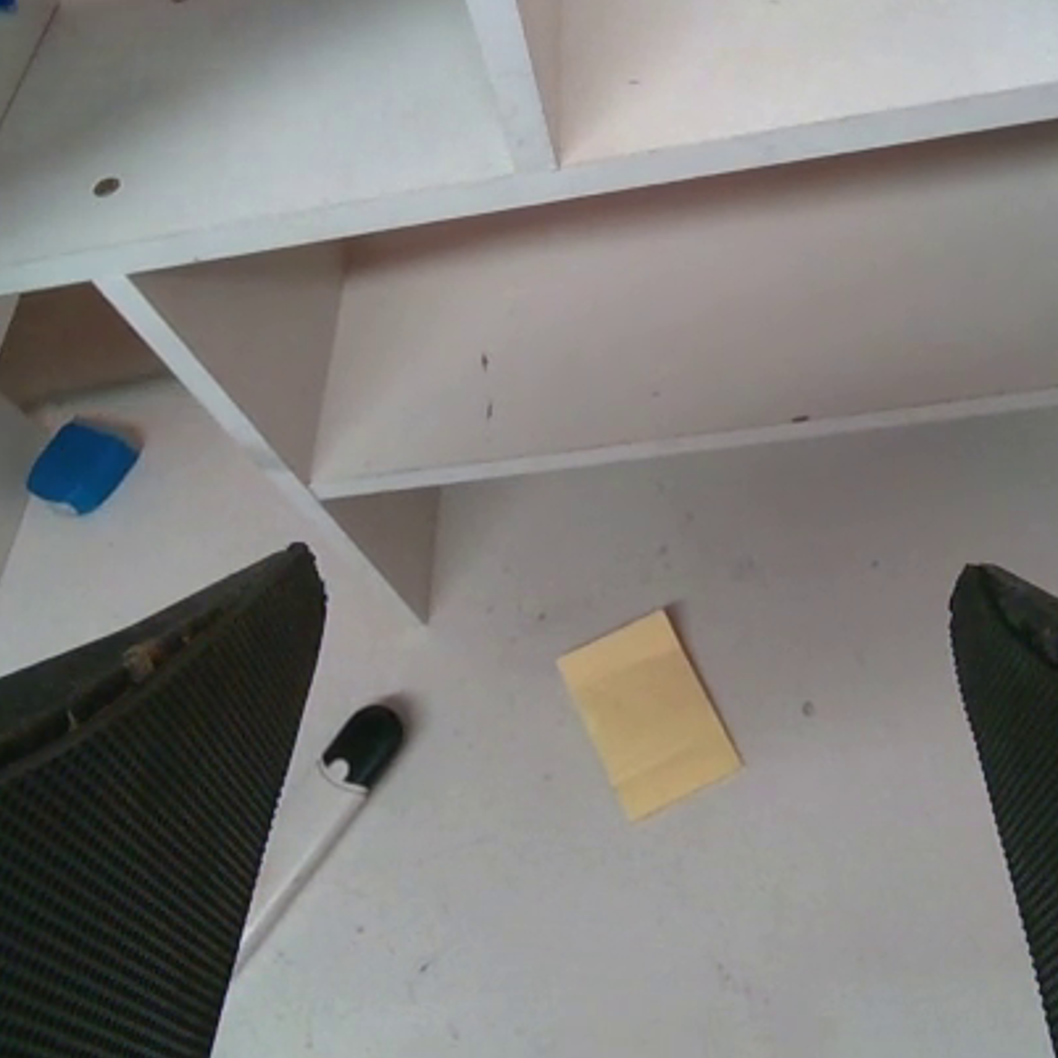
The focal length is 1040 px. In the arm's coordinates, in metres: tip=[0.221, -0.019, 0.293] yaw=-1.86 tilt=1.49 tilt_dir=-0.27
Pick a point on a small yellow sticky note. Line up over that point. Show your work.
Small yellow sticky note: pixel (654, 725)
Going straight down, the gripper lands at: (793, 950)
Gap right in the image ≈ -0.051 m
Gap up in the image ≈ 0.087 m
Image right, in the arm's axes = (cos(yaw), sin(yaw)) = (cos(-1.86), sin(-1.86)) = (-0.285, -0.958)
Image up, in the arm's axes = (-sin(yaw), cos(yaw)) = (0.958, -0.285)
Move = gap right × image right + gap up × image up = -0.051 × (-0.285, -0.958) + 0.087 × (0.958, -0.285) = (0.098, 0.024) m
New position = tip + move = (0.221, -0.019) + (0.098, 0.024) = (0.319, 0.005) m
Length of the move = √(0.098² + 0.024²) = 0.101 m
Lined up already (within 0.02 m)? 0.101 ≥ 0.02, so no
